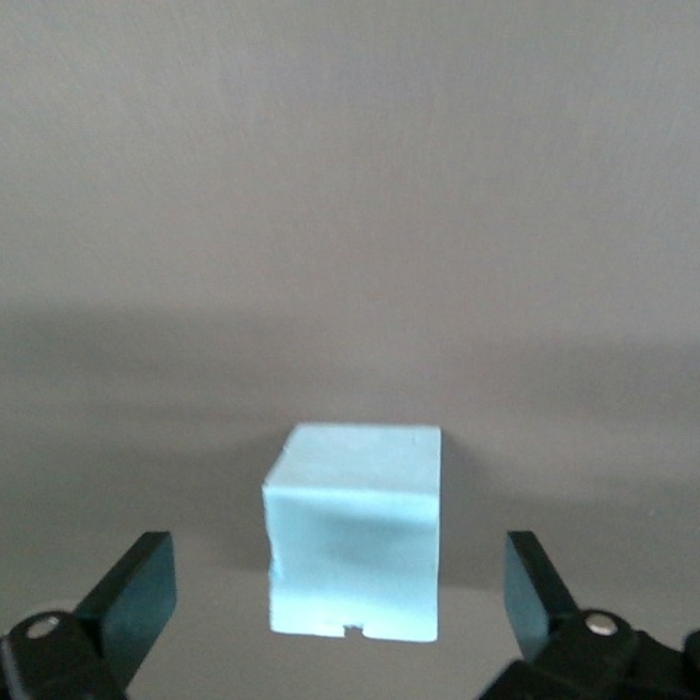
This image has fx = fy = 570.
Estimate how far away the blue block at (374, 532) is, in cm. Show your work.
Physical size: about 5.4 cm
Edge pixels: (266, 530), (439, 534)
Size in pixels = sqrt((439 - 266)^2 + (534 - 530)^2) = 173 px
Depth = focal length * physical size / size in pixels = 570 * 5.4 / 173 = 17.8 cm
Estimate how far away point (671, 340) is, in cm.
22.3
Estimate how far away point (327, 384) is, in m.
0.239
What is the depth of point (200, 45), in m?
0.210
